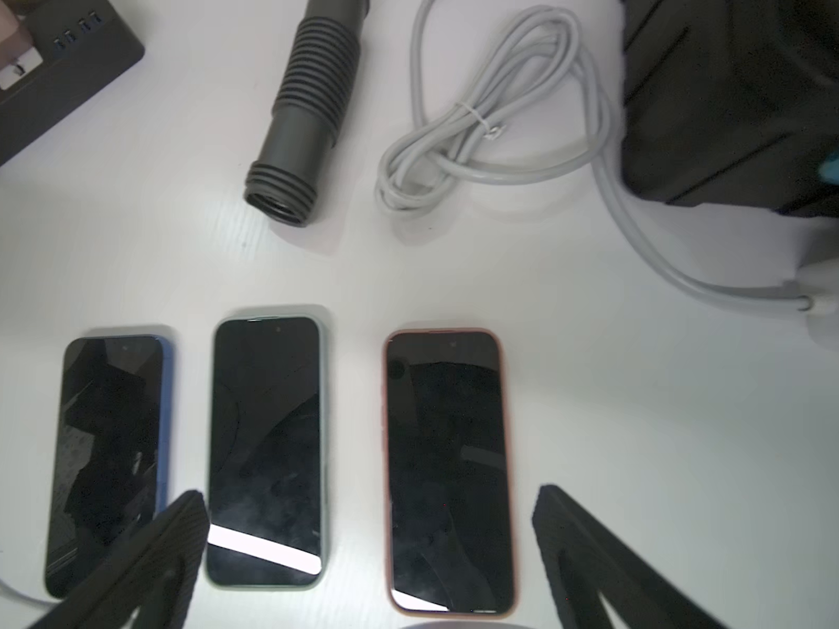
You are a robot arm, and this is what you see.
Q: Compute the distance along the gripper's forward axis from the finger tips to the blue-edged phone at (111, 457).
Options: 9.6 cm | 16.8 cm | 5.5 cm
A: 9.6 cm
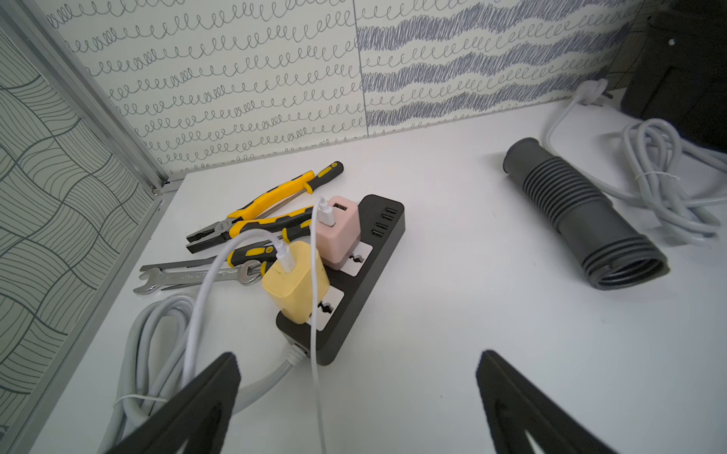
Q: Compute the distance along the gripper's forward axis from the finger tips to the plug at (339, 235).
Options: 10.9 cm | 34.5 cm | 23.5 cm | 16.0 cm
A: 10.9 cm
